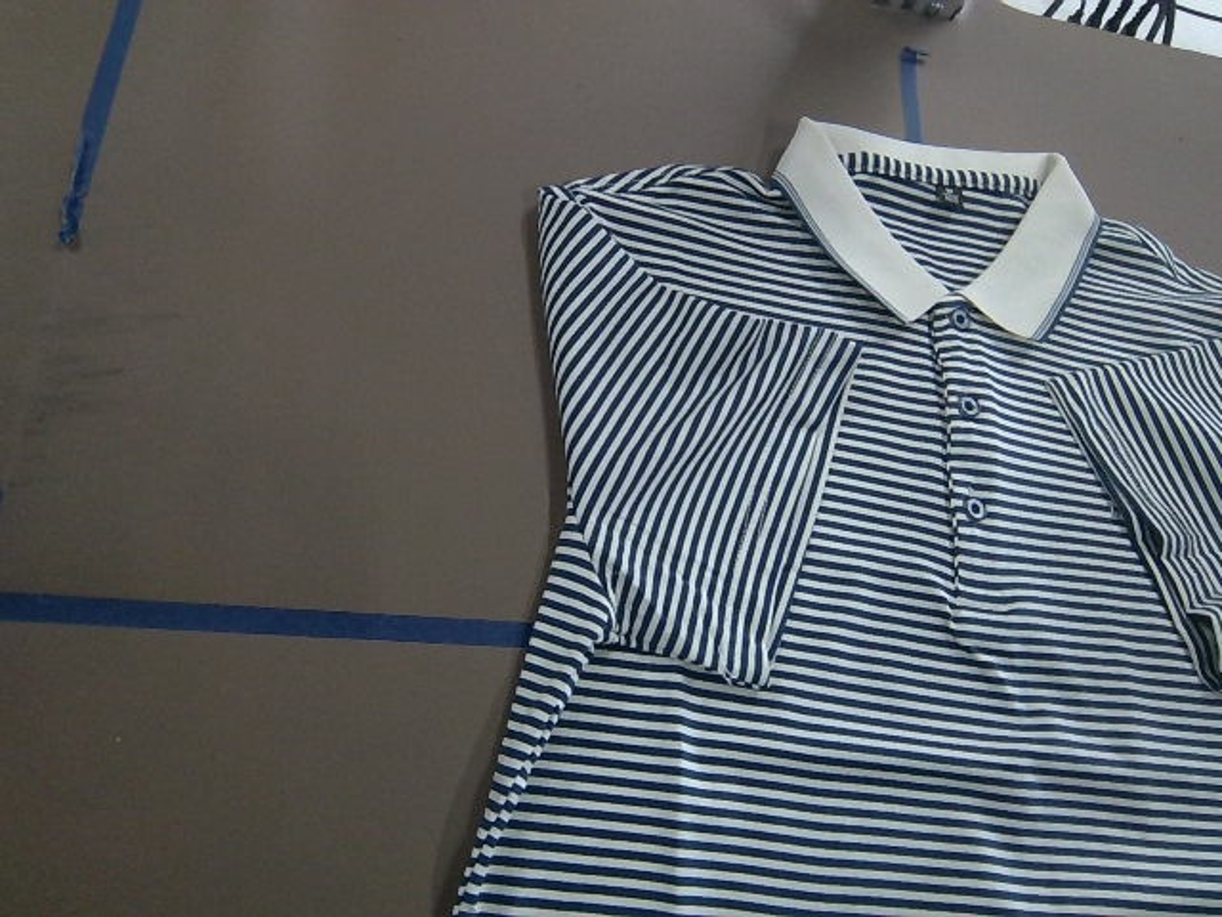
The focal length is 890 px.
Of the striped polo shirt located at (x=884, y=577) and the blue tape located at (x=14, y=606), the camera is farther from the striped polo shirt.
